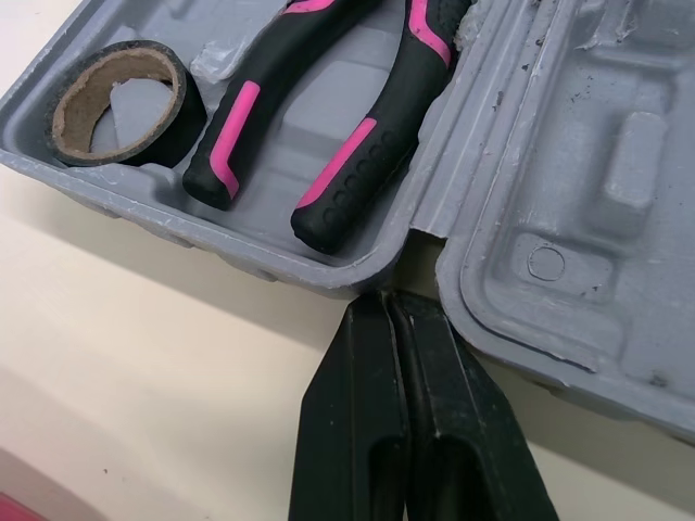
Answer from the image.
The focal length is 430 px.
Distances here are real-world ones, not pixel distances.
The point at (182,164) from the point at (63,250), distance? Tell me briefly. -> approx 4.0 cm
What distance separates the point at (37,484) from the camera? Tell me briefly. -> Maybe 9.4 cm.
Which is further off, the point at (571,495) or the point at (63,250)? Tell me briefly. -> The point at (63,250), by depth.
